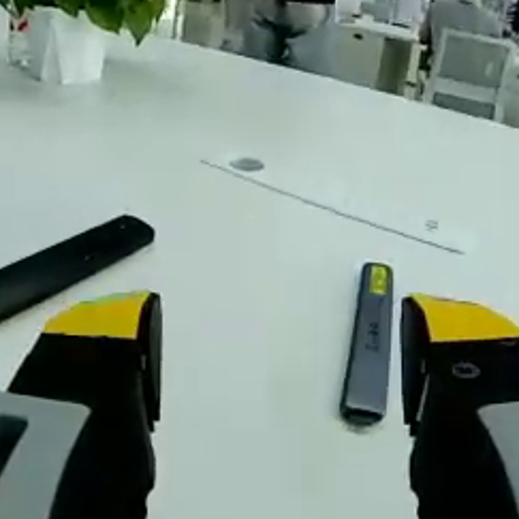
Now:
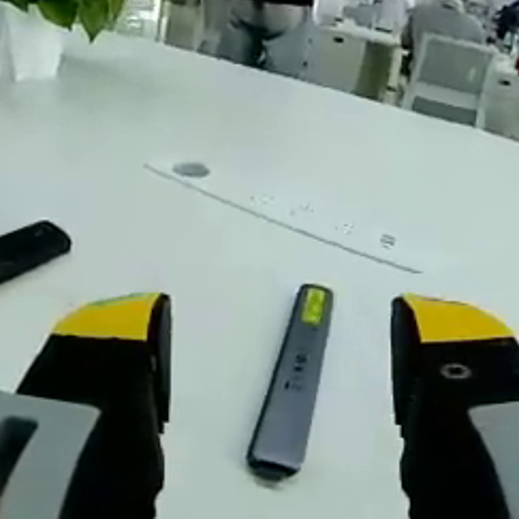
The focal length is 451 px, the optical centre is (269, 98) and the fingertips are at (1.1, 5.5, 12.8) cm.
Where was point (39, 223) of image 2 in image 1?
[120, 217]
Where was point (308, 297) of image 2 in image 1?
[372, 273]
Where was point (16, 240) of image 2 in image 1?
[103, 233]
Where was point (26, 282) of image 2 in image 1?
[116, 273]
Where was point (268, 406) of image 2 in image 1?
[352, 363]
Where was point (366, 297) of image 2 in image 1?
[417, 276]
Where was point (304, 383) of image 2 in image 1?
[379, 344]
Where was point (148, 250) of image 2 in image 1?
[219, 241]
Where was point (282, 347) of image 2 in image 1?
[357, 314]
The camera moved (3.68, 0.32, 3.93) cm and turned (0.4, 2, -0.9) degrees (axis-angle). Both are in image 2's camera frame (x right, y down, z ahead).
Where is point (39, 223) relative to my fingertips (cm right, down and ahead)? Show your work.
In image 1: (120, 217)
Lens distortion: too large to triangulate
Depth by eye ≈ 28.8 cm
Right of the camera ≈ -16.8 cm
Down from the camera ≈ 9.1 cm
From the fingertips = (right, down, depth) - fingertips = (-16.8, 9.1, 28.8) - (1.1, 5.5, 12.8) = (-17.9, 3.6, 16.0) cm
Between the fingers? no
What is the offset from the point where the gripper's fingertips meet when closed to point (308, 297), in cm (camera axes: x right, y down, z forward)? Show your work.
In image 1: (372, 273)
Lens distortion: too large to triangulate
Depth by eye ≈ 26.7 cm
Right of the camera ≈ 2.5 cm
Down from the camera ≈ 12.7 cm
From the fingertips = (right, down, depth) - fingertips = (2.5, 12.7, 26.7) - (1.1, 5.5, 12.8) = (1.4, 7.2, 13.9) cm
Between the fingers? no
